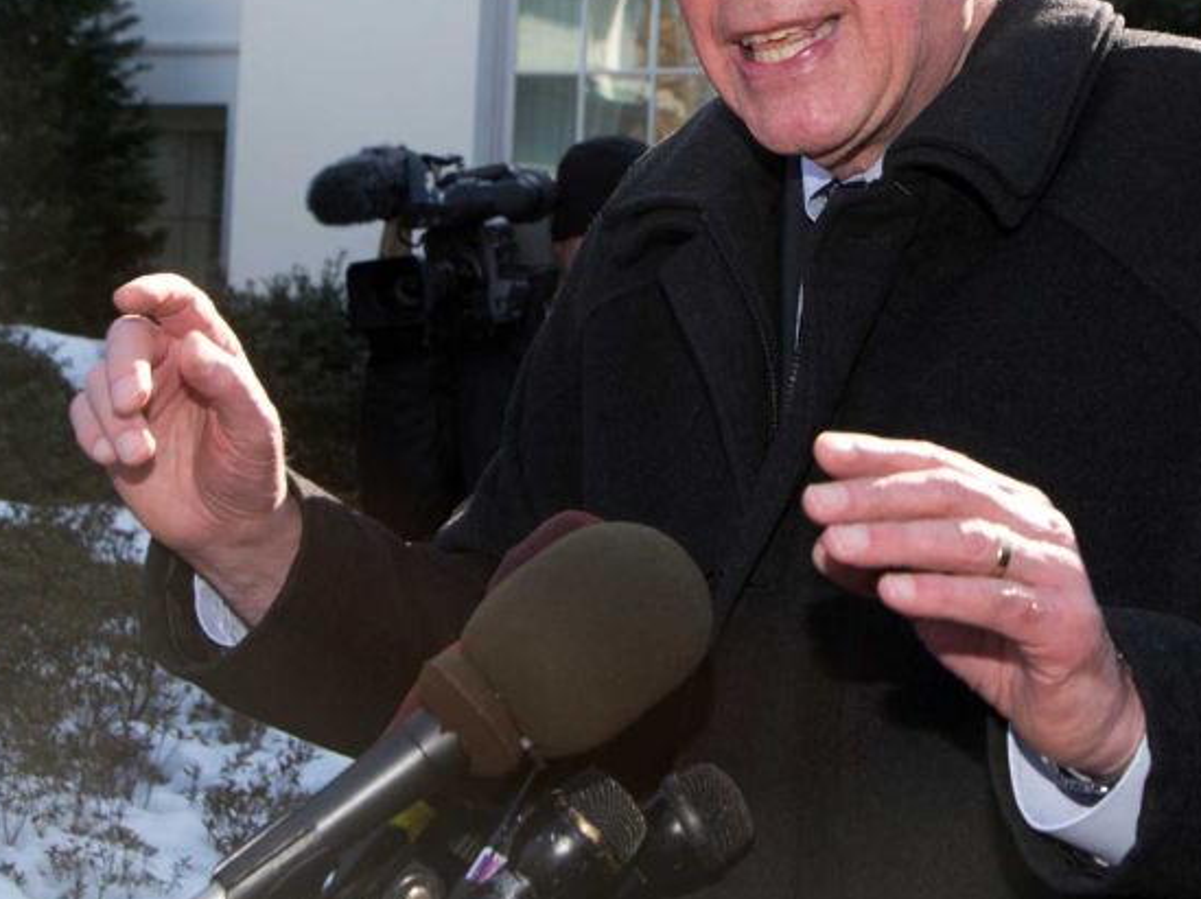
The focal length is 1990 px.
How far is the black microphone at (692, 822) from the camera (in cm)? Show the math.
Opposite edges: (692, 764), (692, 892)
Actual size parallel to the image plane ≈ 10.0 cm
Size in the image = 892 - 764 = 128 px
Depth = focal length × actual size / size in the image = 1990 × 10.0 / 128 = 155.5 cm
